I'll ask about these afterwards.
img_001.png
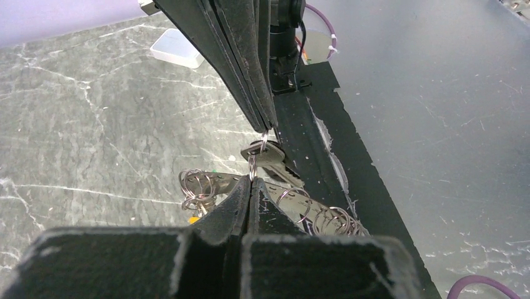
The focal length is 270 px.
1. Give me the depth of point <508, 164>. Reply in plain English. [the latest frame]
Point <508, 164> is at a depth of 361mm.
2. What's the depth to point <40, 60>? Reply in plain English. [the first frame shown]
The z-distance from the camera to point <40, 60> is 564mm.
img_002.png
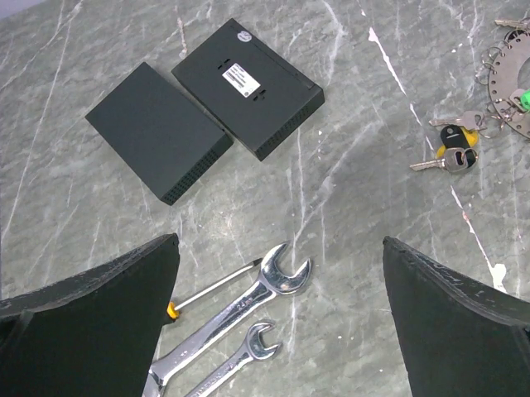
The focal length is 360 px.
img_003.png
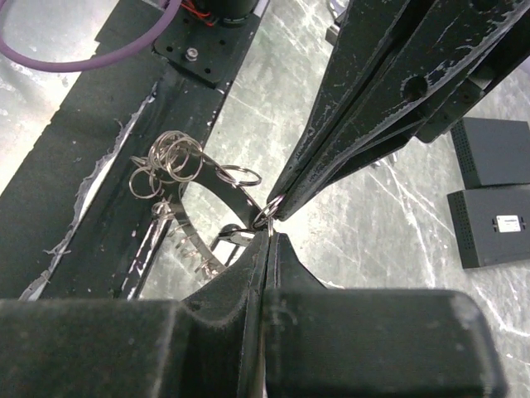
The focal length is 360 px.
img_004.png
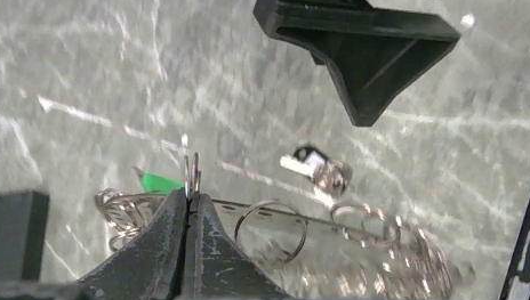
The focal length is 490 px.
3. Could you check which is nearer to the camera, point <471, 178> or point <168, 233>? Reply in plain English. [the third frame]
Comparing point <471, 178> and point <168, 233>, the smaller distance from the camera belongs to point <168, 233>.
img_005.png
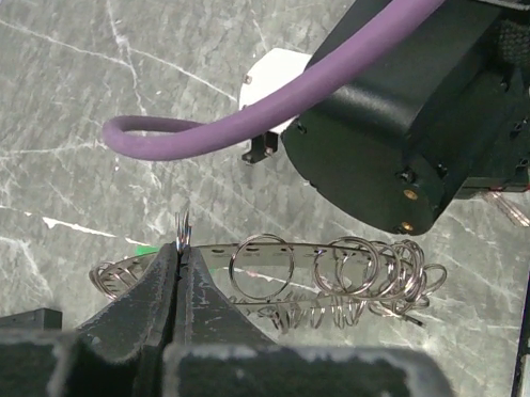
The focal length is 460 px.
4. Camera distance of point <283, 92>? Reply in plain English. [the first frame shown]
The distance from the camera to point <283, 92> is 454mm.
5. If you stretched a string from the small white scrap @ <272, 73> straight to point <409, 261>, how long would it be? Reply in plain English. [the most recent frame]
Straight-line distance, the small white scrap @ <272, 73> to point <409, 261>: 171mm.
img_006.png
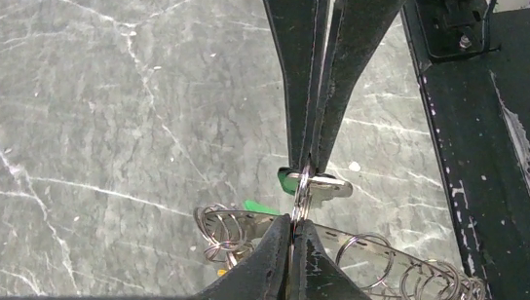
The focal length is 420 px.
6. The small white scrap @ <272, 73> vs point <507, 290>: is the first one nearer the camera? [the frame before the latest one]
yep
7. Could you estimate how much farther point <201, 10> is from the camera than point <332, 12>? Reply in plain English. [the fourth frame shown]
From the viewpoint, point <201, 10> is farther than point <332, 12> by approximately 247mm.
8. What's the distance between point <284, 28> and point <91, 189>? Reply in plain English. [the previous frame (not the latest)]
The straight-line distance between point <284, 28> and point <91, 189> is 255mm.
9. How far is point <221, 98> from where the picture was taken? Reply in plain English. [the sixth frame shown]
Point <221, 98> is at a depth of 455mm.
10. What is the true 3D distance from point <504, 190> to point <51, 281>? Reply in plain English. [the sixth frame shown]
The Euclidean distance from point <504, 190> to point <51, 281> measures 407mm.
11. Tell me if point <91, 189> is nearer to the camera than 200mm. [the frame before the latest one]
nope
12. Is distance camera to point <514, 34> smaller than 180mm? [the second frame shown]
nope
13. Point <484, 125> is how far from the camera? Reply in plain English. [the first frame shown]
From where the picture was taken, point <484, 125> is about 394mm away.
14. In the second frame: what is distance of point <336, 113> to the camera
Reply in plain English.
The distance from the camera to point <336, 113> is 390mm.
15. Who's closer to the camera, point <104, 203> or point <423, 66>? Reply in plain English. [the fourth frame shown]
Between point <104, 203> and point <423, 66>, the one closer to the camera is point <423, 66>.
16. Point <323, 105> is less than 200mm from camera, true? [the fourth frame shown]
nope
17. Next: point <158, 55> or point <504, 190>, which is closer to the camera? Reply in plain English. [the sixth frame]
Of point <158, 55> and point <504, 190>, the camera is closer to point <504, 190>.
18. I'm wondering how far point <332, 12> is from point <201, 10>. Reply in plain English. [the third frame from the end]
The distance of point <201, 10> from point <332, 12> is about 273mm.
